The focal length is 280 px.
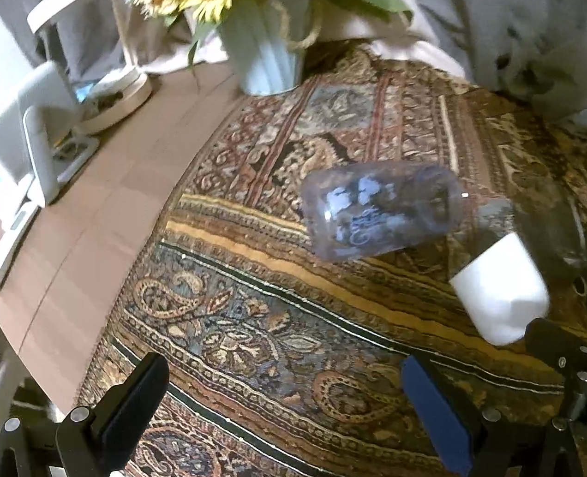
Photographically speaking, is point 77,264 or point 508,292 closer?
point 508,292

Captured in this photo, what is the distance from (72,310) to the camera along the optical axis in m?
0.213

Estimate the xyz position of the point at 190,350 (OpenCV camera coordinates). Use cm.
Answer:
(-7.8, 8.2, 19.0)

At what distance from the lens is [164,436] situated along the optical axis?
153 mm

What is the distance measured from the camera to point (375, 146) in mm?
303

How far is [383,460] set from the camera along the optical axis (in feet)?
0.458

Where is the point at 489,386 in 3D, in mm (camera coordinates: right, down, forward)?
(155, 109, 158)

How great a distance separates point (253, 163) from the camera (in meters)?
0.294

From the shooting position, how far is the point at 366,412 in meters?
0.161

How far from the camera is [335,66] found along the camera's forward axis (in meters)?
0.432

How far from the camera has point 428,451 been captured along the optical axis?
0.139 metres

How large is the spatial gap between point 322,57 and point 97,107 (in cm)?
39.4

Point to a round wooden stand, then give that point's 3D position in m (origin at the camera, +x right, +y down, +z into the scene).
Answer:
(113, 99), at (-0.312, -0.258, 0.386)

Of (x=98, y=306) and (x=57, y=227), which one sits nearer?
(x=98, y=306)

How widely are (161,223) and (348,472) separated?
268mm

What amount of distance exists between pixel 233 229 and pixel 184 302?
77 mm

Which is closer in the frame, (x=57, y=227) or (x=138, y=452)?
(x=138, y=452)

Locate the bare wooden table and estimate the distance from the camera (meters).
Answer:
[104, 219], 0.273 meters

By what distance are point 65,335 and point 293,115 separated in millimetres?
363
